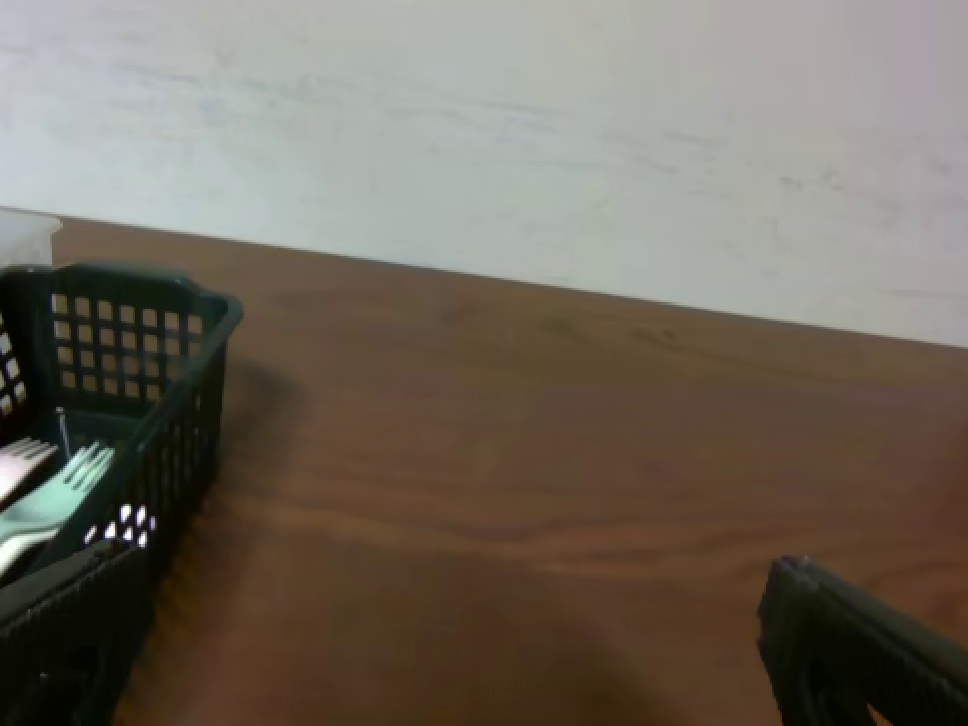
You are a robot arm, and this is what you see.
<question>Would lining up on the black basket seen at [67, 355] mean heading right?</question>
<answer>No.</answer>
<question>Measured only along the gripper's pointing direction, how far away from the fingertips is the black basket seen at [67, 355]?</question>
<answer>0.252 m.</answer>
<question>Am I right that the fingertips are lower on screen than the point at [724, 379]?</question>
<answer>Yes.</answer>
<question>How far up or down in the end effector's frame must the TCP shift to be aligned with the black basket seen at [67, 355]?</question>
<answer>Down by 0.075 m.</answer>
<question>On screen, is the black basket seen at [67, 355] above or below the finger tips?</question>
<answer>Above.</answer>
